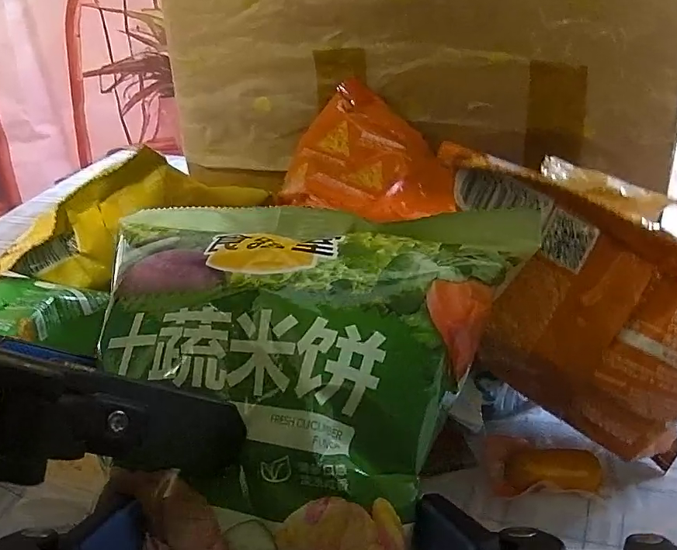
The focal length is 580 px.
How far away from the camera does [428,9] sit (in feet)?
0.857

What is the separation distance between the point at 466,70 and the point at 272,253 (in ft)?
0.576

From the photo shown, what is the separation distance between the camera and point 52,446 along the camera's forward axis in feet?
0.315

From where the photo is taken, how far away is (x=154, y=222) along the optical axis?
162 millimetres

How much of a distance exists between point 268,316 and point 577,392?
0.115 m

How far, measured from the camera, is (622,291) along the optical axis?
0.168 meters

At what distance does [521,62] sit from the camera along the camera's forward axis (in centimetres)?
25.6

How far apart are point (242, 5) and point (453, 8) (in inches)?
4.56

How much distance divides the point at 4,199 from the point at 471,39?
0.757m

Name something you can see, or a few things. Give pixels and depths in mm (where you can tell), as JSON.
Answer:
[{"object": "orange packet", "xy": [638, 316]}, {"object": "pale box", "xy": [420, 40], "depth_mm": 271}, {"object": "small orange sweet", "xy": [551, 469], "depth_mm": 206}]

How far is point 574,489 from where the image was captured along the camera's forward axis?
20.2 cm

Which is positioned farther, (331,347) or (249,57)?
(249,57)

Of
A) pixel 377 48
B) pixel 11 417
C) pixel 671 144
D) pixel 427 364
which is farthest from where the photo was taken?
pixel 377 48

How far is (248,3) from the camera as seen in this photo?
0.296 m

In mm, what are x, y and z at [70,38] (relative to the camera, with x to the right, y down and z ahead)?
(-337, -324, 663)

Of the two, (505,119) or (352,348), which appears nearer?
(352,348)

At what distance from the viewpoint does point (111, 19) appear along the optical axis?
65.0cm

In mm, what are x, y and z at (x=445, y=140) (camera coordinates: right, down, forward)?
(55, -70, 290)
